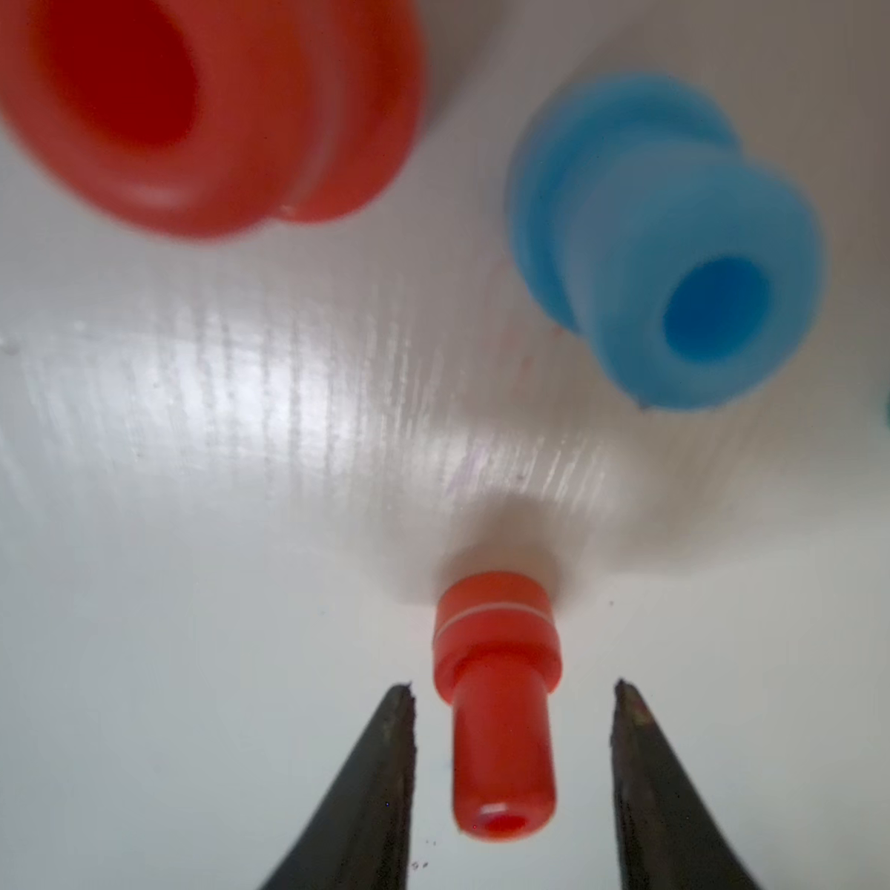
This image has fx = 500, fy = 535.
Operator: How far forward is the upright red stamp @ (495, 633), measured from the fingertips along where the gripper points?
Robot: 0.3 inches
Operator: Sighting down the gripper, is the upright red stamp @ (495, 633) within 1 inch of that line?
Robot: yes
